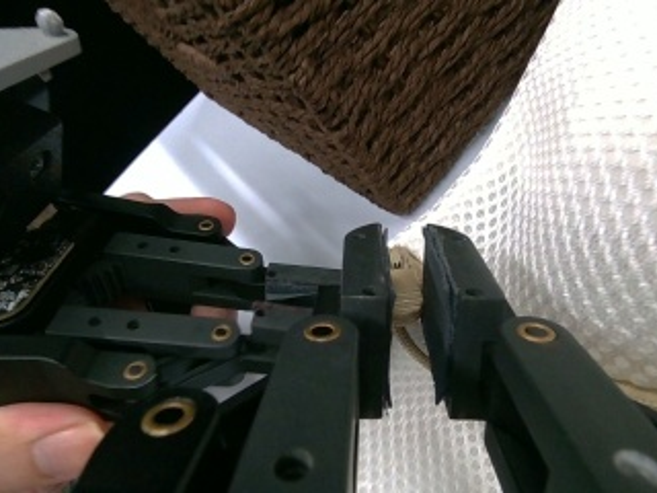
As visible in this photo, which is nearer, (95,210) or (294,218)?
(95,210)

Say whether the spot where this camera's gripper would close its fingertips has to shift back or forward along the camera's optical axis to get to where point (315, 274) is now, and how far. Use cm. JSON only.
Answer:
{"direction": "forward", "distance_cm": 3.5}

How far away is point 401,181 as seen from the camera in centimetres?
18.8

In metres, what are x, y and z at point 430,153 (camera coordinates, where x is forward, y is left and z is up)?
(0.190, -0.044, 0.040)

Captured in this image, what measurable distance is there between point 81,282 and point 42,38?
65mm

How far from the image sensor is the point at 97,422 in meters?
0.119

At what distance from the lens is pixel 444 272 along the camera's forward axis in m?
0.082

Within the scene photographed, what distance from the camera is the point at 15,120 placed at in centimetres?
11.4

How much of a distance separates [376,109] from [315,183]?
9.1 cm

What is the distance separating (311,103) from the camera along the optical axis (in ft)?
0.491

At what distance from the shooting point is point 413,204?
19.9cm

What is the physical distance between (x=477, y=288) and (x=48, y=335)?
104 millimetres

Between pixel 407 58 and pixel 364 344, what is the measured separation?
0.124 m

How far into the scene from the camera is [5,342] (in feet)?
0.371

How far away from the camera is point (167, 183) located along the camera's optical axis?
13.58 inches

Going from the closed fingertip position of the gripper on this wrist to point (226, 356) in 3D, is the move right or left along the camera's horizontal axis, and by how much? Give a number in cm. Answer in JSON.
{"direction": "left", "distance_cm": 4.5}

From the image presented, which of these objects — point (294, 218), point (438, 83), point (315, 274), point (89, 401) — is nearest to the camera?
point (89, 401)

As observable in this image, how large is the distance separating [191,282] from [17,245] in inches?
1.84

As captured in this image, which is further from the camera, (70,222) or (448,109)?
(448,109)

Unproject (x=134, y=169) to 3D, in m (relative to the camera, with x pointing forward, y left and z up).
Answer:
(0.385, 0.160, 0.064)

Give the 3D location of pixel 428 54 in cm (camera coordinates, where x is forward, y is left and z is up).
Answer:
(16.7, -3.8, 7.3)

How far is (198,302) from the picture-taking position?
5.87 inches

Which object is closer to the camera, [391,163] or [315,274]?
[315,274]

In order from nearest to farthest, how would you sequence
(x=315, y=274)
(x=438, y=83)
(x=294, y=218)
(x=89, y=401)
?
(x=89, y=401) < (x=315, y=274) < (x=438, y=83) < (x=294, y=218)

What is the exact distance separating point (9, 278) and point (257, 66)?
10.3cm

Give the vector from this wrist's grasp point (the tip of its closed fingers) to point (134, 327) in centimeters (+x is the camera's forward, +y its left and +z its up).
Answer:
(1.3, 7.0, -1.5)

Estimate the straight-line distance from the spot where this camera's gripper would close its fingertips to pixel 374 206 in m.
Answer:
0.111
